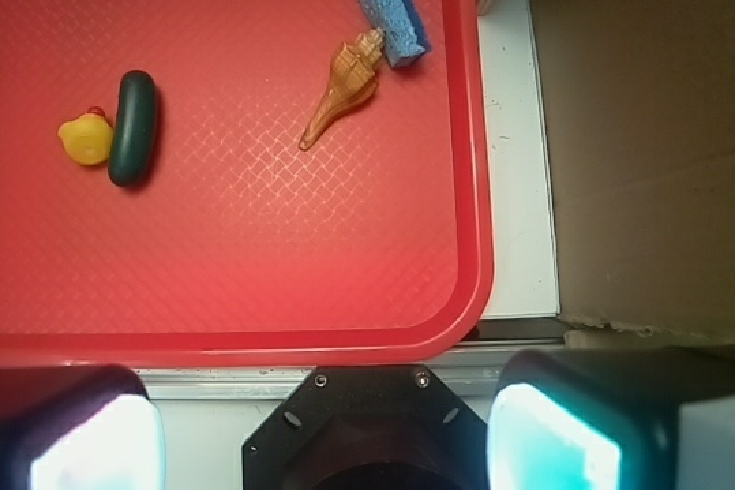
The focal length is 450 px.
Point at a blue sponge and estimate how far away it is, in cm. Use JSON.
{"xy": [390, 14], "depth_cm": 28.2}
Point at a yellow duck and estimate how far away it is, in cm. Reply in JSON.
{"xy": [85, 138], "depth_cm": 28.3}
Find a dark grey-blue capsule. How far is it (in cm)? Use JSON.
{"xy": [137, 127], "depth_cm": 28.2}
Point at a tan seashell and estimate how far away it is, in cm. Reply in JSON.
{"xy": [342, 93], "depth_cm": 28.9}
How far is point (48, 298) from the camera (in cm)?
29.2
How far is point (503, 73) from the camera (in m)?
0.304
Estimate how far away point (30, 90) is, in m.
0.302
